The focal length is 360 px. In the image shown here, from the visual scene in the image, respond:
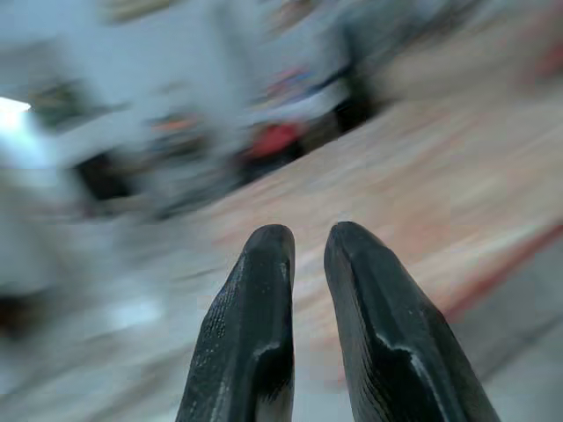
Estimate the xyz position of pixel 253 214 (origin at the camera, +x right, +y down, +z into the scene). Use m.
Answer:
(-0.075, 0.011, 0.846)

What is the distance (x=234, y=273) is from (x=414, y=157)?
0.861 m

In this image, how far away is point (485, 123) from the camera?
93.5cm

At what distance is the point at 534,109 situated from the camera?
0.920 m

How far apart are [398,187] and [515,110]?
1.565 feet

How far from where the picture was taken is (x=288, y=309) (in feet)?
0.213

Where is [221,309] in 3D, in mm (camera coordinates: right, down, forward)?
(-12, 18, 66)

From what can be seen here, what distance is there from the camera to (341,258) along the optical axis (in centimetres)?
8.1

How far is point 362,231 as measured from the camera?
0.089 m

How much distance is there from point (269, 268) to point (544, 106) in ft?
3.623

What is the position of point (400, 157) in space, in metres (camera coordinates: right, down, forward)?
(0.285, -0.128, 0.891)

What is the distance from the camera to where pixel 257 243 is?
0.269 feet

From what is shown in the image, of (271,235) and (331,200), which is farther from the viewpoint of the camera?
(331,200)

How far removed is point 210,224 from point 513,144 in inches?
28.04

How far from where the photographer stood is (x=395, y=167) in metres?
0.846

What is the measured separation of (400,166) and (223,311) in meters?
0.829

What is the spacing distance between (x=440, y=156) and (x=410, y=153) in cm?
8.4

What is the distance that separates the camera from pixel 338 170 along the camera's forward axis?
0.949m

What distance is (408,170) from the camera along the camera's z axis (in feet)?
2.646
